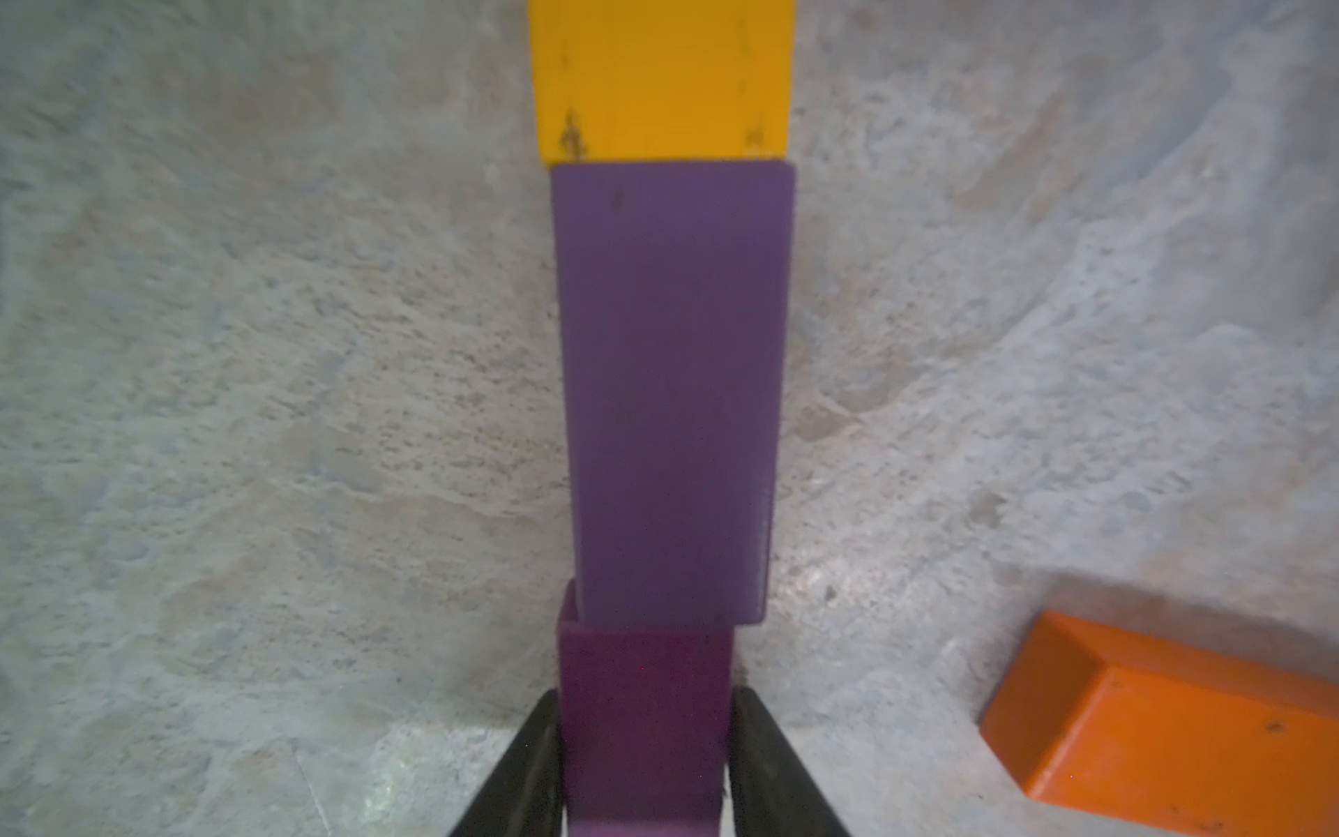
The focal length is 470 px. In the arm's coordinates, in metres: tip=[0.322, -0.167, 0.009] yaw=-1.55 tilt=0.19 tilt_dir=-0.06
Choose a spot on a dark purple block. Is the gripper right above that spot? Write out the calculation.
Dark purple block: pixel (646, 673)
Where the gripper would land: (651, 705)
Gap right in the picture ≈ -0.002 m
Gap up in the picture ≈ 0.020 m
Picture right, in the arm's axes = (cos(yaw), sin(yaw)) = (cos(-1.55), sin(-1.55)) = (0.021, -1.000)
Picture up, in the arm's axes = (-sin(yaw), cos(yaw)) = (1.000, 0.021)
Move = gap right · picture right + gap up · picture up = -0.002 · (0.021, -1.000) + 0.020 · (1.000, 0.021) = (0.020, 0.002) m
Target = tip + move = (0.322, -0.167) + (0.020, 0.002) = (0.342, -0.165) m
Distance to move = √(0.020² + 0.002²) = 0.02010 m
Lined up (within 0.02 m)? 0.02010 ≥ 0.02, so no
